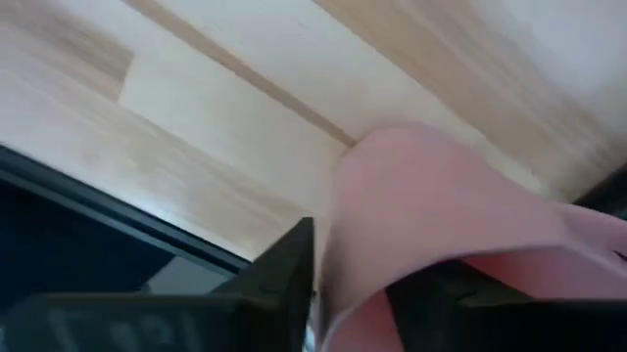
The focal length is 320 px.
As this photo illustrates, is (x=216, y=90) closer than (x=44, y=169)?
Yes

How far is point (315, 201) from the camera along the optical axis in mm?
181

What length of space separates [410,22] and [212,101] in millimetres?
96

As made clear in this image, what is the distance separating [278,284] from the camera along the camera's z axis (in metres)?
0.06

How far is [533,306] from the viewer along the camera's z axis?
40 millimetres

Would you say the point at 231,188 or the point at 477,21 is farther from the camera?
the point at 231,188

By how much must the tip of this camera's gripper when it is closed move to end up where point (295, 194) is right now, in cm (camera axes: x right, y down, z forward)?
(-2.2, -1.0, 6.9)

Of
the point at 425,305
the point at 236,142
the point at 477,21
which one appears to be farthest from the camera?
the point at 236,142

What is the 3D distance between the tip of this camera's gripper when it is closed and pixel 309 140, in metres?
0.07

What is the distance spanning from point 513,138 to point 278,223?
0.439 feet

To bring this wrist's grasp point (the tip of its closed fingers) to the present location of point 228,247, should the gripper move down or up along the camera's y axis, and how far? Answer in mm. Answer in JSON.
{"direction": "down", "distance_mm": 25}

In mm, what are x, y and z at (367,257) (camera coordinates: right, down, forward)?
(14, 21, 83)

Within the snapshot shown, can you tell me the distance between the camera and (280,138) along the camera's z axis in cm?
16.1

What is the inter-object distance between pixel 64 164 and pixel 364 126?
16.2 centimetres

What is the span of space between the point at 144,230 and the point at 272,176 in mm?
90

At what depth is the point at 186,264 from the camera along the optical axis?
20.8 cm

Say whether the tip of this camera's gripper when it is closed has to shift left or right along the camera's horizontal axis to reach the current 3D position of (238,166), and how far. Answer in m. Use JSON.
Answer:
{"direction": "left", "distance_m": 0.051}

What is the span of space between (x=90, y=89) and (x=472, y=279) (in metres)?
0.17

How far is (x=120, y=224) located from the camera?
0.628ft

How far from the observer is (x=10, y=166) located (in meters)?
0.17

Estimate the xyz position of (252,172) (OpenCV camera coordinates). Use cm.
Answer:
(-3.4, -0.3, 17.2)

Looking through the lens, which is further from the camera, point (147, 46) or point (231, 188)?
point (231, 188)

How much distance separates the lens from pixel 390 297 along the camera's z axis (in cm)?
8.9

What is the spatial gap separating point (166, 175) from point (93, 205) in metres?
0.05

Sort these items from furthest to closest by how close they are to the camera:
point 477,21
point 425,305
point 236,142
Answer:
point 236,142 → point 477,21 → point 425,305

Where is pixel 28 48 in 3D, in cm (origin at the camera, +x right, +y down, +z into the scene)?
(-12.8, -5.8, 14.1)

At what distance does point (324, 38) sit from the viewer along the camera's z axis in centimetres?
13.7
